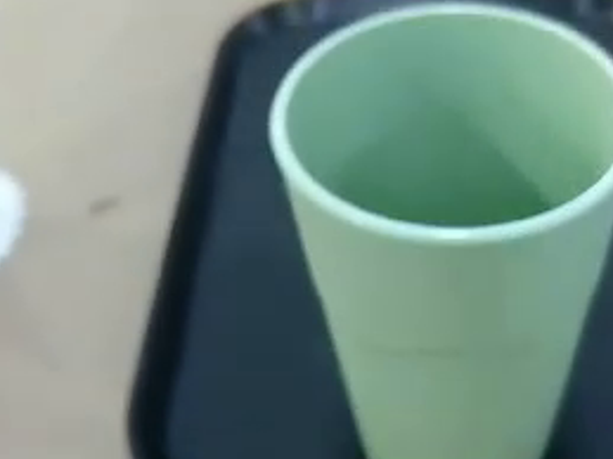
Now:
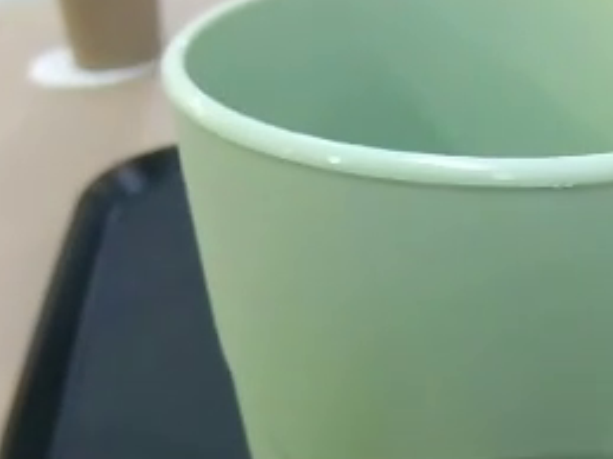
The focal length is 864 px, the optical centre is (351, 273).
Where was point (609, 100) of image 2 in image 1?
[568, 119]
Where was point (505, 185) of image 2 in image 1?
[435, 255]
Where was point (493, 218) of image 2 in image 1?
[431, 266]
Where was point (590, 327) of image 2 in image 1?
[487, 306]
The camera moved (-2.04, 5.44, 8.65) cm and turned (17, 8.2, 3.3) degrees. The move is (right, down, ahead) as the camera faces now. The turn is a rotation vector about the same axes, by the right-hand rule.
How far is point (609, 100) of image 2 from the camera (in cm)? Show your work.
Match in image 1: (568, 119)
Lens distortion: too large to triangulate
Depth by eye ≈ 14.3 cm
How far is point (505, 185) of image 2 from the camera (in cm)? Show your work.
Match in image 1: (435, 255)
Lens distortion: small
With the camera's turn undone = (435, 255) rotated by (-17, -8.2, -3.3) degrees = (317, 516)
Parallax in y = 516 − 185 = 331 px
Pixels from centre = 516 − 273 = 243 px
Depth = (focal length × move down − pixels from centre × move ahead) ÷ parallax = (864 × 5.44 − 243 × 8.65) ÷ 331 = (4700.16 − 2101.95) ÷ 331 = 2598.21 ÷ 331 = 7.8 cm
